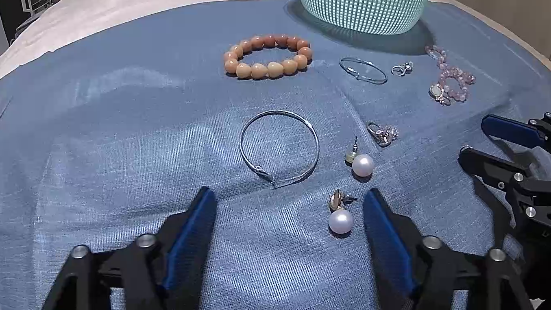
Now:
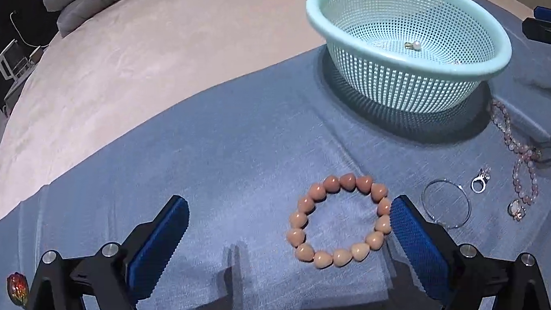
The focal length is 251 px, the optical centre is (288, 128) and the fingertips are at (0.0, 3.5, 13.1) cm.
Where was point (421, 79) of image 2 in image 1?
out of view
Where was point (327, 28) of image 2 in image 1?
out of view
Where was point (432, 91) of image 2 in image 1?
[374, 3]
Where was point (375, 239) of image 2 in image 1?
[289, 62]
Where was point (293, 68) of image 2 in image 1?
[273, 3]
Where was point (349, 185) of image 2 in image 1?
[282, 40]
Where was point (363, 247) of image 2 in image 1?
[277, 65]
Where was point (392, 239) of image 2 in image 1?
[306, 73]
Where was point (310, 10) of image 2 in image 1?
out of view
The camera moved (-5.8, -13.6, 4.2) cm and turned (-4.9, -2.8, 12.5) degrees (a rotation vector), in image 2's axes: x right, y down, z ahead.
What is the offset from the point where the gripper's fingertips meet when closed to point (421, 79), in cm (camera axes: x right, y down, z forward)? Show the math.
Same point in image 1: out of view, so can't triangulate
Depth by eye ≈ 15.6 cm
Right of the camera ≈ 9.4 cm
Down from the camera ≈ -3.4 cm
Offset = (right, down, depth) - fingertips = (9.4, -3.4, 15.6) - (0.0, 3.5, 13.1) = (9.4, -6.9, 2.5) cm
If I closed now, would that point be between the fingertips? no
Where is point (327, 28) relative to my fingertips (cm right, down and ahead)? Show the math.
Same point in image 1: out of view, so can't triangulate
Depth by eye ≈ 17.8 cm
Right of the camera ≈ 3.0 cm
Down from the camera ≈ -7.5 cm
Offset = (right, down, depth) - fingertips = (3.0, -7.5, 17.8) - (0.0, 3.5, 13.1) = (3.0, -11.0, 4.7) cm
If I closed now, would that point be between the fingertips? no
